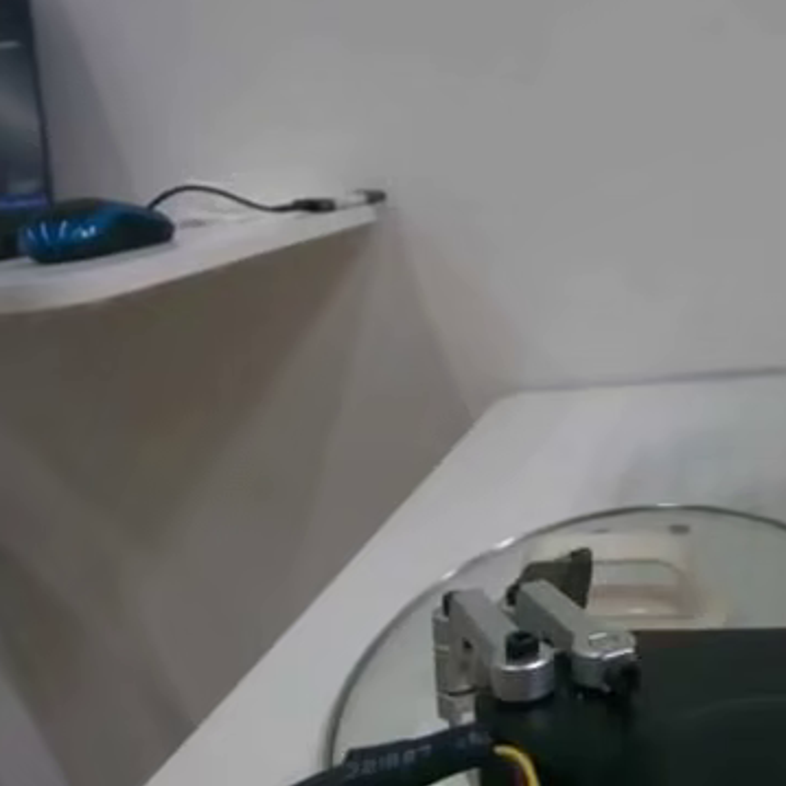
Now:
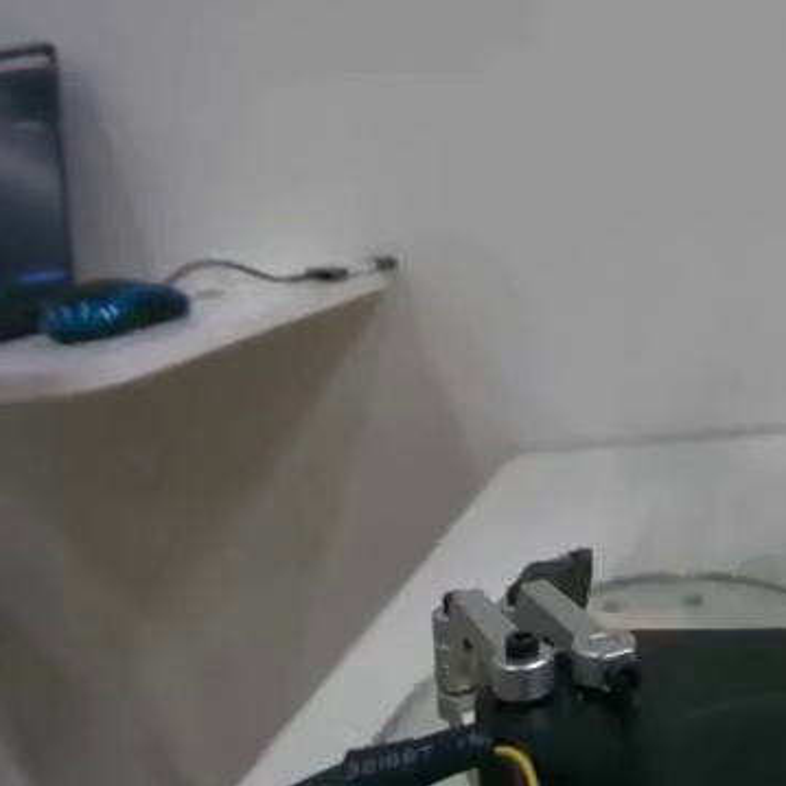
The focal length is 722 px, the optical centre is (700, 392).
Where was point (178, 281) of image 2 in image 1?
[161, 205]
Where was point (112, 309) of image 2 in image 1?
[91, 228]
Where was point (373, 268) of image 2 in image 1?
[361, 201]
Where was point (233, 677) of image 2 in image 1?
[226, 612]
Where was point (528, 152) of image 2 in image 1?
[520, 81]
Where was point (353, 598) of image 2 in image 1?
[344, 536]
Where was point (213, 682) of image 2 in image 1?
[207, 616]
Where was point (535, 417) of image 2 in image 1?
[526, 356]
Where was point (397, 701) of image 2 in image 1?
[384, 622]
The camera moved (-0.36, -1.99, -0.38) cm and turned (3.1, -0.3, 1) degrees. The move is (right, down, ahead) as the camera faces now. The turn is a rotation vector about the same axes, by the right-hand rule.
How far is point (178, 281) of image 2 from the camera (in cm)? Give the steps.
Match in image 1: (161, 205)
Lens distortion: too large to triangulate
Depth by eye: about 70.3 cm
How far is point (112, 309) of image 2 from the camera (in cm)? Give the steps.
Match in image 1: (91, 228)
Lens distortion: too large to triangulate
Depth by eye: about 48.7 cm
